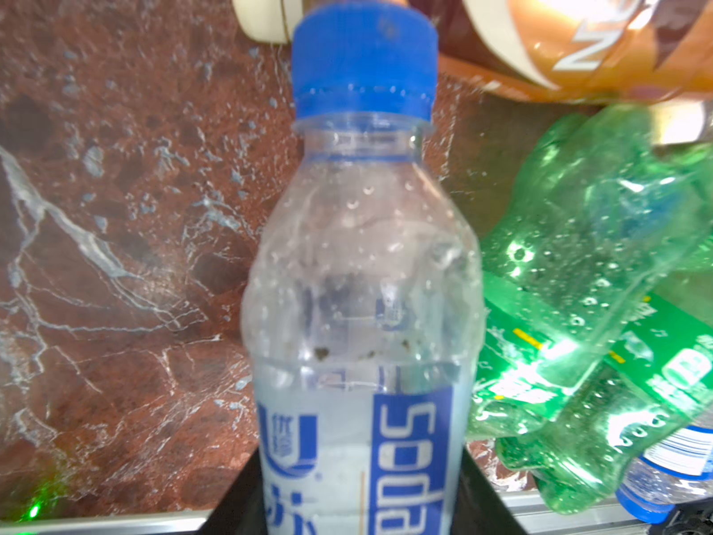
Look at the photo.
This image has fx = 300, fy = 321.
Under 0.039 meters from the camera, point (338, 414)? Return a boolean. false
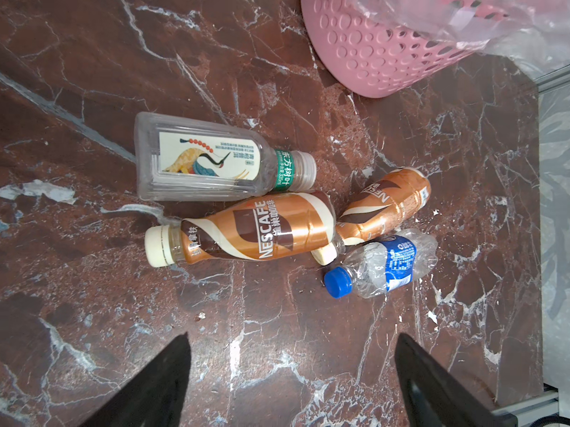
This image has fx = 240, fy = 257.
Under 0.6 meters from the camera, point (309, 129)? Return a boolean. true
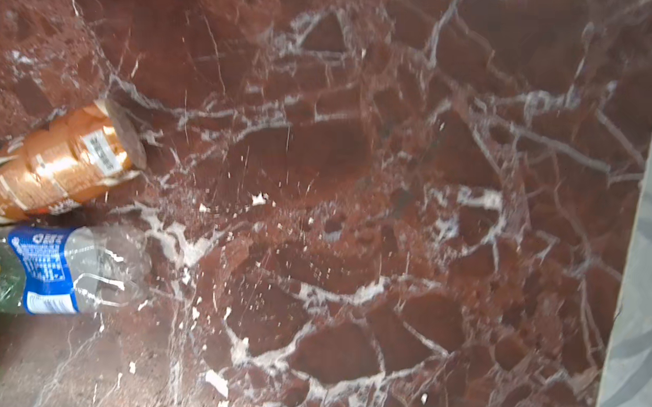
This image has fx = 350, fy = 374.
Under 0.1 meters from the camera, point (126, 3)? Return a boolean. false
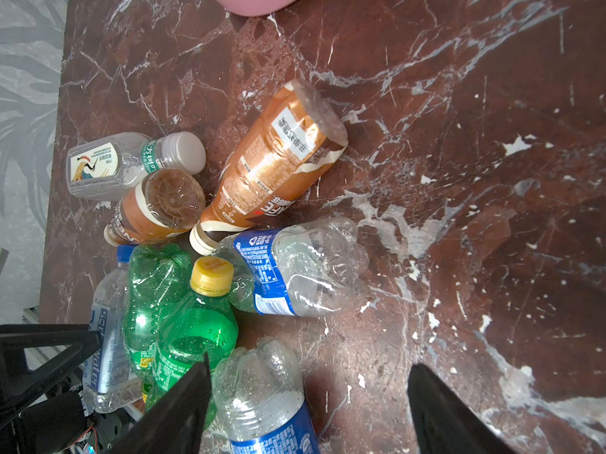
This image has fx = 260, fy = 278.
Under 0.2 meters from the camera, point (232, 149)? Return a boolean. false
